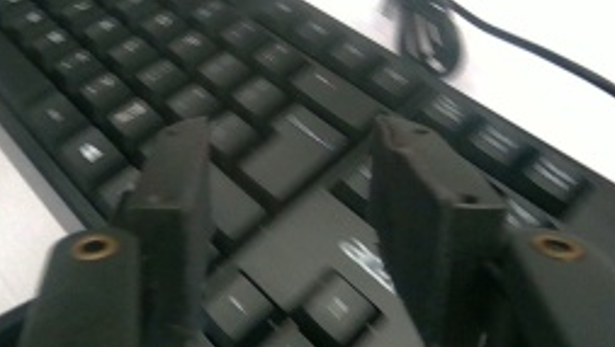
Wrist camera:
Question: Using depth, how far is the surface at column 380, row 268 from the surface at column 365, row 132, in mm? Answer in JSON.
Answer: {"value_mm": 47}

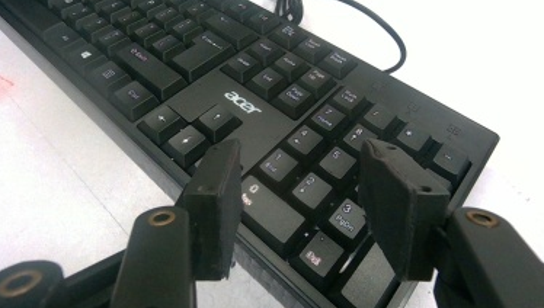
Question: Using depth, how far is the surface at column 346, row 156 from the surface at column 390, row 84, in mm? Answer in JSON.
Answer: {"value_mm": 61}

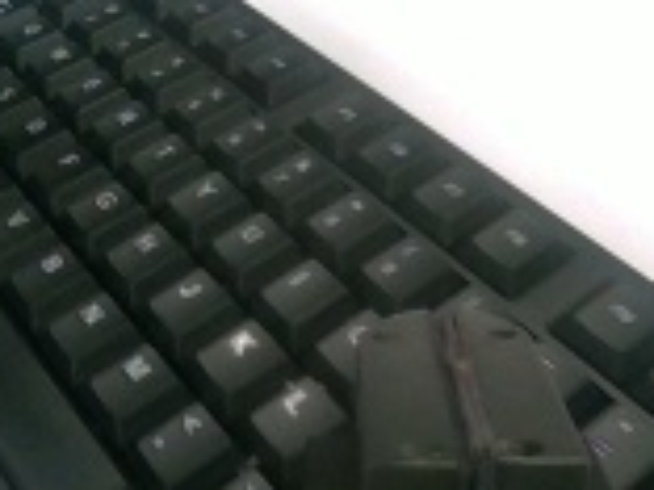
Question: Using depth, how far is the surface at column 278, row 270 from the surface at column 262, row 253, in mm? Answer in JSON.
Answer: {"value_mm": 5}

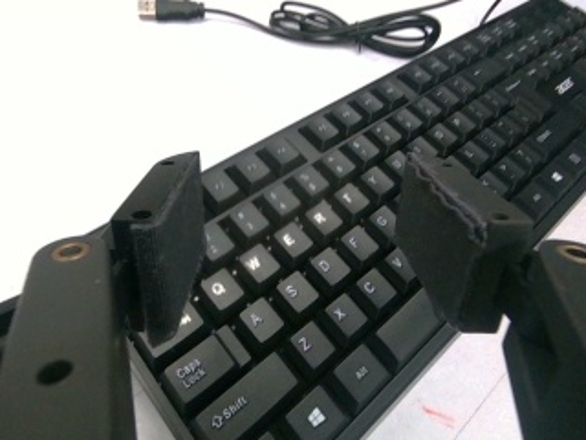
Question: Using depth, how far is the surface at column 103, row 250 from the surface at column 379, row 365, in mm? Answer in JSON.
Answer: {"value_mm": 116}

